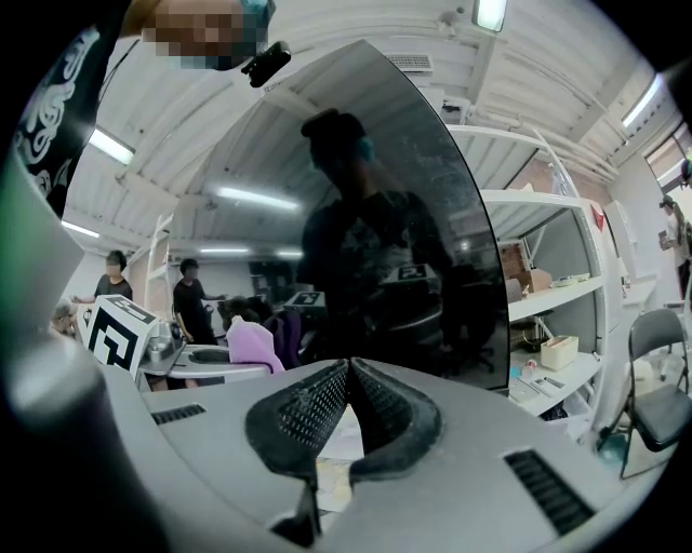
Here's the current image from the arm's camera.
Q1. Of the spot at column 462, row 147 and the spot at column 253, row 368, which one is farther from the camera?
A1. Looks like the spot at column 462, row 147.

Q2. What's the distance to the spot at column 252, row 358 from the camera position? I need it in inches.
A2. It's roughly 6.0 in from the lens.

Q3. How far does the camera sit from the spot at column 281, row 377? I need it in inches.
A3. 3.0 in.

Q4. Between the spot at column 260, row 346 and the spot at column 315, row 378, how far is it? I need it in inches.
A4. About 4.7 in.

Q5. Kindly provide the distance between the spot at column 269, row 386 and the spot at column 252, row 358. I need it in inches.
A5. I'd say 4.6 in.

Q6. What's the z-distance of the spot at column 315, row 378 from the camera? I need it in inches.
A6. Approximately 3.1 in.

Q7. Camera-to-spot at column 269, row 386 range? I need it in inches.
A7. 2.6 in or so.

